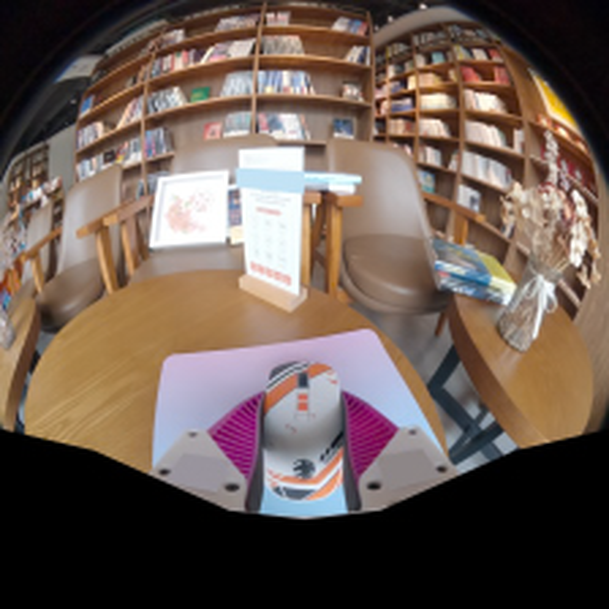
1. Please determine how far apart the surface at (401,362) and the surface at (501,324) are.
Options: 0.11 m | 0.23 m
0.23 m
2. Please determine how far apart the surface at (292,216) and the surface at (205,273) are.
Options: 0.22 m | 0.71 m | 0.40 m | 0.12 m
0.22 m
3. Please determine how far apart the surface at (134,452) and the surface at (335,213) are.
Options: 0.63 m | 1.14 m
0.63 m
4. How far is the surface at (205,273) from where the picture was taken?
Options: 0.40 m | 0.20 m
0.40 m
